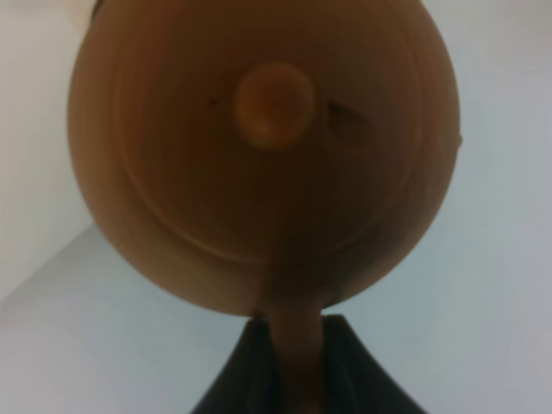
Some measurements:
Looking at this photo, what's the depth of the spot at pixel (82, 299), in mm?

387 mm

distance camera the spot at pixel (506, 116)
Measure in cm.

31 cm

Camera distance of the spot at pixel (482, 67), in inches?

12 in

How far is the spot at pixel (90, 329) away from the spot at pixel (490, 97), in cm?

31 cm

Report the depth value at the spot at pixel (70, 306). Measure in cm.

39 cm

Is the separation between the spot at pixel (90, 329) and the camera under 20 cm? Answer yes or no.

no

